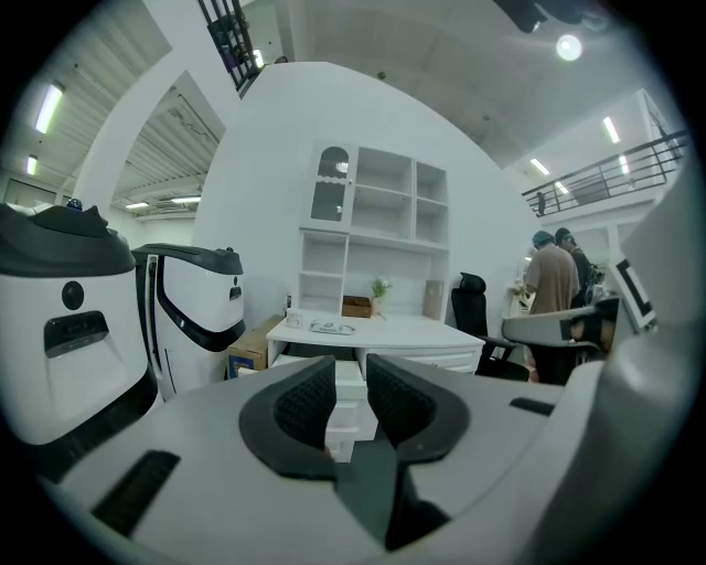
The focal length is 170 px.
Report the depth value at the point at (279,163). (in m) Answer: around 1.083 m
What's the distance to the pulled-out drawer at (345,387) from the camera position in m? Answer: around 0.363 m
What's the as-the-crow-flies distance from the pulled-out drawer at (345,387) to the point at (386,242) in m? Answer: around 0.876 m
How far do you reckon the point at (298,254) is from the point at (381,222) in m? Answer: around 0.655 m
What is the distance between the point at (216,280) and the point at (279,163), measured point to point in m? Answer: around 1.006 m
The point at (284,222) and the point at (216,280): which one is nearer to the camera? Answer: the point at (216,280)
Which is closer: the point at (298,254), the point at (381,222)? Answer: the point at (298,254)
